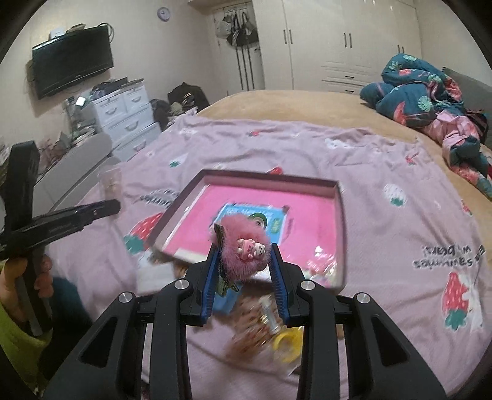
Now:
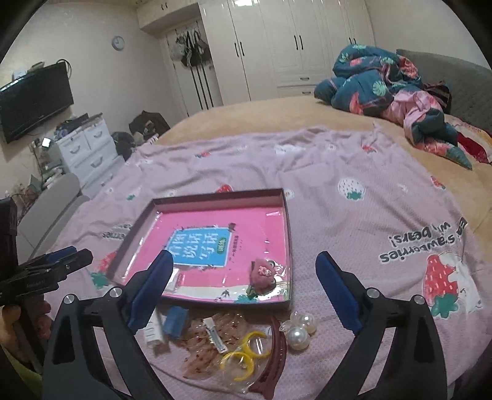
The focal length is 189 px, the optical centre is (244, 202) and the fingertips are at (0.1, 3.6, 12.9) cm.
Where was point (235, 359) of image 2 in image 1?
[283, 341]
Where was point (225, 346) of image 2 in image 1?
[277, 327]
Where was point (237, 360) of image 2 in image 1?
[285, 342]
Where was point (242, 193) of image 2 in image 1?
[297, 178]
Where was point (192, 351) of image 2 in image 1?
[242, 330]
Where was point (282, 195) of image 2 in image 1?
[336, 188]
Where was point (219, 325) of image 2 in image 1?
[273, 305]
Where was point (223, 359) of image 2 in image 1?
[273, 339]
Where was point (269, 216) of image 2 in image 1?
[322, 205]
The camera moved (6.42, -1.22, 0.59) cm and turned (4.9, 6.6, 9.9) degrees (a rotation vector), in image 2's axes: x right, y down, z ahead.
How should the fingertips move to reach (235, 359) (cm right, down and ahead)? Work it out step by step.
In image 1: (283, 341)
Lens distortion: too large to triangulate
Estimated depth ~ 15.6 cm
Right of the camera ~ -1.0 cm
Down from the camera ~ 17.6 cm
Offset = (right, down, depth) - fingertips = (-1.0, 17.6, 15.6) - (0.1, 3.6, 12.9) = (-1.1, 14.0, 2.7) cm
Is that point where the fingertips would close? no
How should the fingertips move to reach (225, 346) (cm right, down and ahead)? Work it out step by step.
In image 1: (277, 327)
Lens distortion: too large to triangulate
Estimated depth ~ 16.7 cm
Right of the camera ~ -2.1 cm
Down from the camera ~ 16.3 cm
Offset = (right, down, depth) - fingertips = (-2.1, 16.3, 16.7) - (0.1, 3.6, 12.9) = (-2.2, 12.7, 3.8) cm
Is that point where the fingertips would close? no
